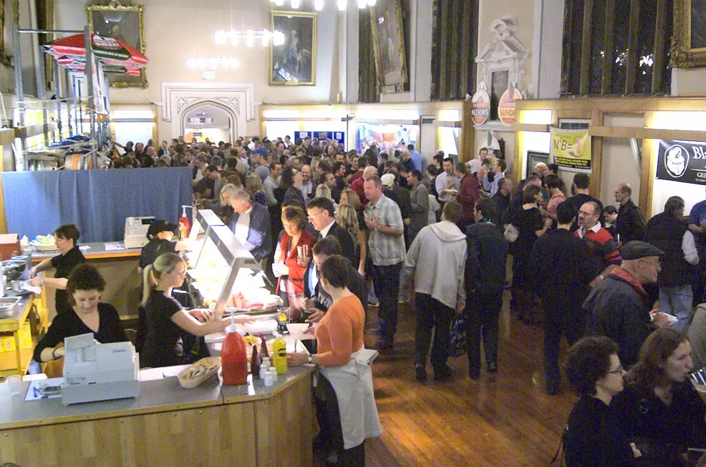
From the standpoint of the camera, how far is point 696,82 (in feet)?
26.6

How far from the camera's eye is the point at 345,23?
21553 millimetres

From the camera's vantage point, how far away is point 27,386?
3653 mm

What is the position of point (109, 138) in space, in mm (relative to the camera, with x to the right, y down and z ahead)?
(-5103, -1993, 14444)

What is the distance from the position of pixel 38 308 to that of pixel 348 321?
14.0 feet

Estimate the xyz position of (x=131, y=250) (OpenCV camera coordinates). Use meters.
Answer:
(-2.54, 0.20, 7.90)

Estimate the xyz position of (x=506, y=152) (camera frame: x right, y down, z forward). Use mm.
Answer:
(2814, -1487, 12397)

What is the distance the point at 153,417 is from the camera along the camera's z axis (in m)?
3.41

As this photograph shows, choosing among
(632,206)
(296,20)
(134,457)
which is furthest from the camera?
(296,20)

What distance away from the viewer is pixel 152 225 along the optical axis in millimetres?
6750

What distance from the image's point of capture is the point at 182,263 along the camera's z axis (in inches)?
165

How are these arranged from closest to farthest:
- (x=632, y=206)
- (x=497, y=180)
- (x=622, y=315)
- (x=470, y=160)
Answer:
(x=622, y=315)
(x=632, y=206)
(x=497, y=180)
(x=470, y=160)

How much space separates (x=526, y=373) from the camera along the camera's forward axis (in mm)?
6254

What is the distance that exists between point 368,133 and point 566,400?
594 inches

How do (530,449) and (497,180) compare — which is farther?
(497,180)

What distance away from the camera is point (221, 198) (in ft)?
25.5

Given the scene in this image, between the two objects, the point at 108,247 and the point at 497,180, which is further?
the point at 497,180

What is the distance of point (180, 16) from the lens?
2114 centimetres

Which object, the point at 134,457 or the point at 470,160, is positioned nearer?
the point at 134,457

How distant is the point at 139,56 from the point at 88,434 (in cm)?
776

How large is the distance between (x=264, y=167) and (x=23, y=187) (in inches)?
143

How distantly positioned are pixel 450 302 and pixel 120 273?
411cm

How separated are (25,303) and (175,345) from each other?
2.33m
